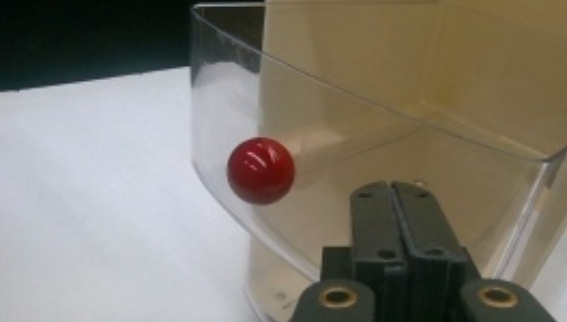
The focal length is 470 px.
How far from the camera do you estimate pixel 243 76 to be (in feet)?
0.432

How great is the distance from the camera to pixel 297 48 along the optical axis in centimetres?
19.4

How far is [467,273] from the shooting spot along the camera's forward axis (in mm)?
72

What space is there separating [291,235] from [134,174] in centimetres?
25.5

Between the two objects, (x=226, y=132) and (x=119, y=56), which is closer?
(x=226, y=132)

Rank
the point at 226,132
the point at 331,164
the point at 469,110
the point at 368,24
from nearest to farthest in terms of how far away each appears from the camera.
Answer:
the point at 331,164 < the point at 226,132 < the point at 368,24 < the point at 469,110

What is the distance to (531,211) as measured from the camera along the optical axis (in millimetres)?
79

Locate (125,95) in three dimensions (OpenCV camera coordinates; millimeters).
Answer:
(-158, -65, 499)

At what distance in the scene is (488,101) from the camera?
0.265 m

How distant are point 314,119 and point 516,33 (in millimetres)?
195

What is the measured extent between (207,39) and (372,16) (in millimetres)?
105

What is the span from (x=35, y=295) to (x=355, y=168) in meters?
0.218

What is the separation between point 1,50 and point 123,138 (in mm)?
679

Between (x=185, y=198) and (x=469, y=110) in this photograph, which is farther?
(x=185, y=198)

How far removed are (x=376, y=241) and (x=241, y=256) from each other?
229mm

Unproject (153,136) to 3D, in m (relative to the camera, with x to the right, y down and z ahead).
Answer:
(-0.113, -0.021, 0.430)

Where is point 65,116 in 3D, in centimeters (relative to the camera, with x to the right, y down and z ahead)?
(-19.0, -3.8, 43.8)

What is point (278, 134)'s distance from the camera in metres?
0.126

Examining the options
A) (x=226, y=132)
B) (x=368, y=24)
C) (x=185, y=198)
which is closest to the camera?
(x=226, y=132)

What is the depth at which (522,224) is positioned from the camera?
0.266ft

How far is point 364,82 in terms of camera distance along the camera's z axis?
233mm

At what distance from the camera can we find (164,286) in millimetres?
270
